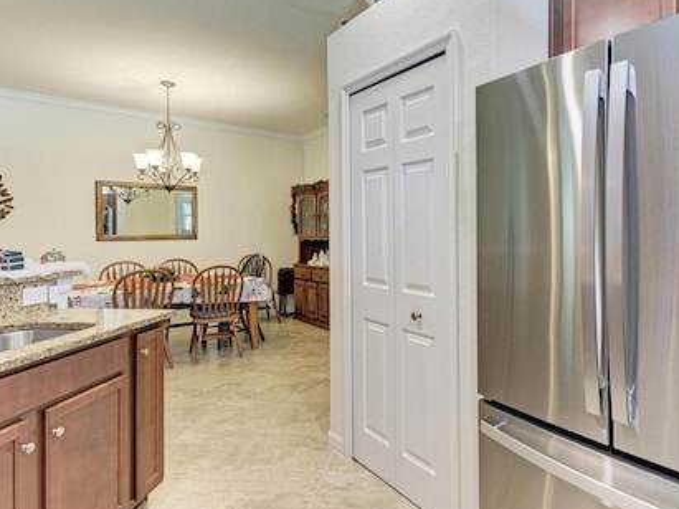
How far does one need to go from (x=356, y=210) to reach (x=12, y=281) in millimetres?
1596

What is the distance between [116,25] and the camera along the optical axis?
3475 mm

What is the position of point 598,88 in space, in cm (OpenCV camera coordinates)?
(64, -41, 105)

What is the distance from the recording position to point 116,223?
5.88 m

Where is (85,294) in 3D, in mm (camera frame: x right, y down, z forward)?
(-2240, 342, 4393)

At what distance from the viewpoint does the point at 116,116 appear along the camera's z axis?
5.80 meters

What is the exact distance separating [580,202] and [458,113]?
0.83 meters

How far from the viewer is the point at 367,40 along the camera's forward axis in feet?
7.63

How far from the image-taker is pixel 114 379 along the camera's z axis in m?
2.05

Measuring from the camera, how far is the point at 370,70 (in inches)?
90.0

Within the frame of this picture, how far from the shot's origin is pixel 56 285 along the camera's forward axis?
2398 millimetres

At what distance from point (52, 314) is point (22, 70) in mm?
3305

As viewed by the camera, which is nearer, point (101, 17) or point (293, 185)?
point (101, 17)

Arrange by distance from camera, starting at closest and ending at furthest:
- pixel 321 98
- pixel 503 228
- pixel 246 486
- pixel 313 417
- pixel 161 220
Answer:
pixel 503 228 < pixel 246 486 < pixel 313 417 < pixel 321 98 < pixel 161 220

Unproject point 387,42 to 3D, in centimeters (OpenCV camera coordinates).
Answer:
(24, -105, 219)

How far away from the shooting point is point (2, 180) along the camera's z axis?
5.14m

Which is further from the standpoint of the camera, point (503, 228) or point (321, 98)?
point (321, 98)

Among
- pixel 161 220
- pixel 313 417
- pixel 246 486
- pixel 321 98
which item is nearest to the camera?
pixel 246 486

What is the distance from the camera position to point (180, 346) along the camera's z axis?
217 inches

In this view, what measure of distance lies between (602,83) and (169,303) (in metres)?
4.36

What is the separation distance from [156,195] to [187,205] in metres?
0.40

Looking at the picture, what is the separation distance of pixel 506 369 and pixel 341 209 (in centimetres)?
142
